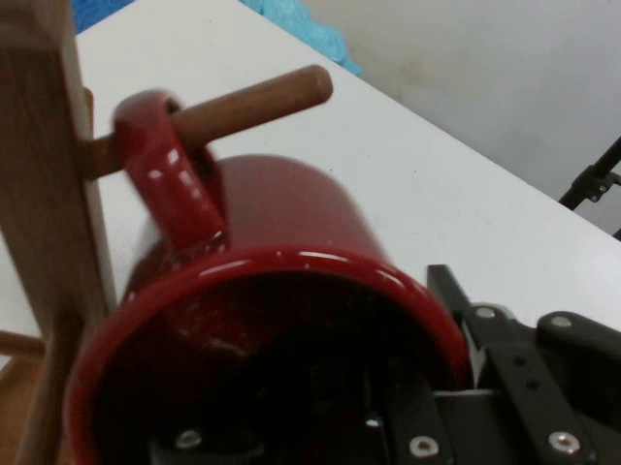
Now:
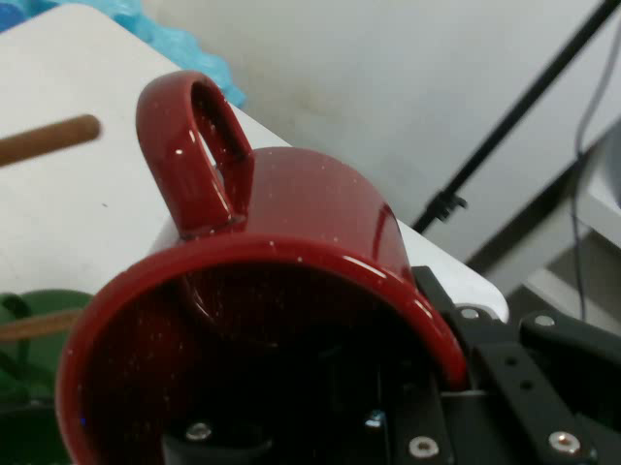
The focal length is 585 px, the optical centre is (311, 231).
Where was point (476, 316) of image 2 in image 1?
on the gripper
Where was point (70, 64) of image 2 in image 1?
[182, 42]
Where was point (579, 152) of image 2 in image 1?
out of view
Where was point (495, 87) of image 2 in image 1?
out of view
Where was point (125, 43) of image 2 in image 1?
[237, 17]
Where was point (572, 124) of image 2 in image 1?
out of view
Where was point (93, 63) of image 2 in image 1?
[206, 40]
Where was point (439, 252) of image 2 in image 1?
[603, 239]
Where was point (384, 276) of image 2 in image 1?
moved
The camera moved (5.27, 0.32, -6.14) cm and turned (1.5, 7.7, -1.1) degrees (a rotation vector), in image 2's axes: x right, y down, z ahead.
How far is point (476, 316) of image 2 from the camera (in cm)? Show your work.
Match in image 1: it moves with the camera, so can't triangulate
Depth by eye: about 14.8 cm
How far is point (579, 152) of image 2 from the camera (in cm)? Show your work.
Match in image 1: out of view, so can't triangulate
Depth by eye: about 84.2 cm
